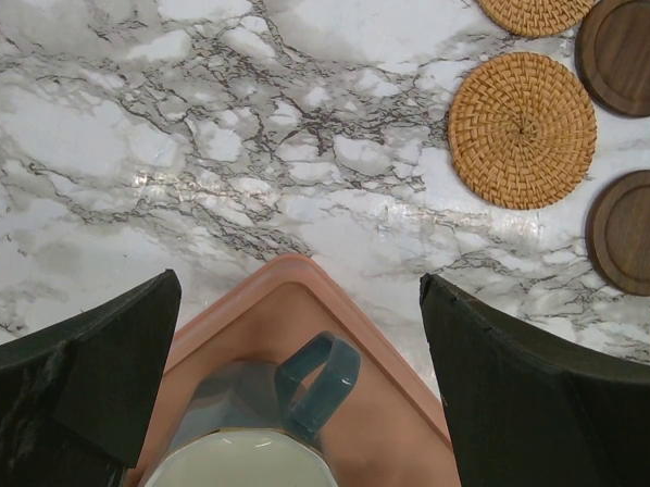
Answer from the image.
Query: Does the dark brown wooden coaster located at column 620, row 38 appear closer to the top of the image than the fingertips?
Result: Yes
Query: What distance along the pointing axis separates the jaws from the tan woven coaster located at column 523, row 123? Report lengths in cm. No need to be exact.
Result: 16
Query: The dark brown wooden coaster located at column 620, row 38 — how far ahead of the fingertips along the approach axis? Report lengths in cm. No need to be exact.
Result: 21
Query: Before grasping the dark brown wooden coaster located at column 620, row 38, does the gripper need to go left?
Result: No
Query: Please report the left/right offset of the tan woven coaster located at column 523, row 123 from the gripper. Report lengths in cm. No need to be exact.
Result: 15 to the right
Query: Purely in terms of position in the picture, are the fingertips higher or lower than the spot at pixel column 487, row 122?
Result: Lower
